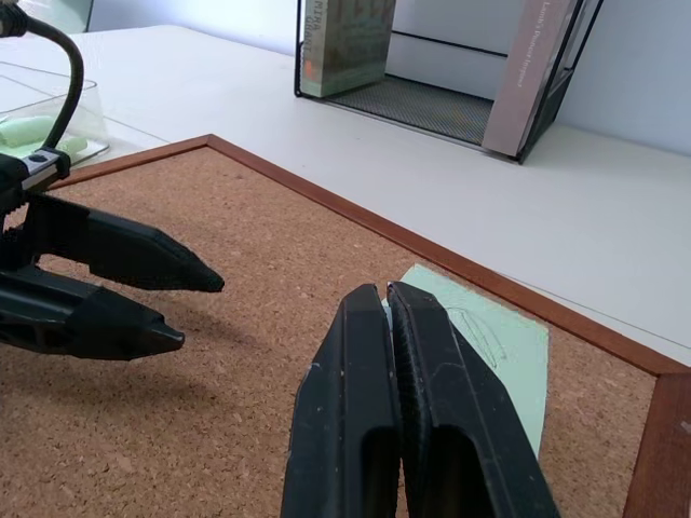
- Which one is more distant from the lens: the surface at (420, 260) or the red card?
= Not in the image.
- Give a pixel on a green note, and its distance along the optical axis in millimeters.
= (493, 349), 209mm
